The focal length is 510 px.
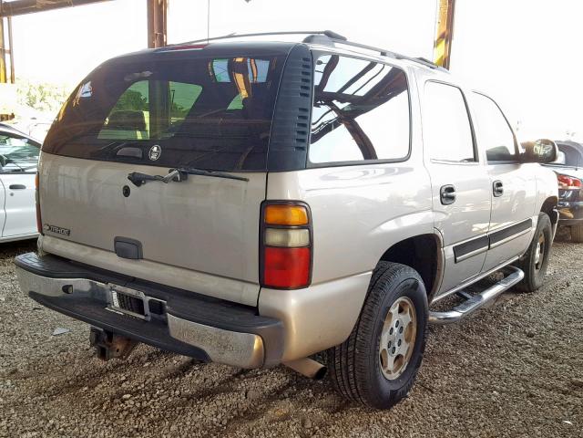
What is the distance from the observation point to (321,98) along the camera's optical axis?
87.6 inches

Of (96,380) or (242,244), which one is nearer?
(242,244)

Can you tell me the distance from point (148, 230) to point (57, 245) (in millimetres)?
736

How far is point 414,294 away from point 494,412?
2.53ft

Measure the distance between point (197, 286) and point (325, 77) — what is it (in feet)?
3.56

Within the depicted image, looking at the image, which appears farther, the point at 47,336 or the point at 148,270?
the point at 47,336

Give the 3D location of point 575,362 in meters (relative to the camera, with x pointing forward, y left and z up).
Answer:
(3.42, -1.92, -0.97)

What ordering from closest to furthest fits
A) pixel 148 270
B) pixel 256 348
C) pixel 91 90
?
pixel 256 348 → pixel 148 270 → pixel 91 90

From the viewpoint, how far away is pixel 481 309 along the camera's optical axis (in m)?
4.46

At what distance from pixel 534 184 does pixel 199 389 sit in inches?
126

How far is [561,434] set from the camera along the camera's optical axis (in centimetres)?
257

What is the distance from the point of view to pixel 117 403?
2.65 metres

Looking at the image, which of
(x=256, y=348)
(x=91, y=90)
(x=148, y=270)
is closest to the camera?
(x=256, y=348)

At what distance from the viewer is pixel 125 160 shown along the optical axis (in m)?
2.40

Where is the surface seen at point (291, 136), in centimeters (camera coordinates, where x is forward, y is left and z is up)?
(206, 0, 33)

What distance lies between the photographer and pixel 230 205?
6.79 feet

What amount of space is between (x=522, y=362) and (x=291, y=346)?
82.2 inches

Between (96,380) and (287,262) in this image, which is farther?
(96,380)

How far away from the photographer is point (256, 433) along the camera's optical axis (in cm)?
245

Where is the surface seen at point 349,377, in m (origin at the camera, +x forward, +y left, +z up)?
(2.51, -0.29, -0.78)

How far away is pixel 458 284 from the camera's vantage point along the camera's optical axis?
3447 mm

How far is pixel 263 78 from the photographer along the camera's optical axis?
7.16 ft

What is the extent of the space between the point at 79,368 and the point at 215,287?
4.64 ft
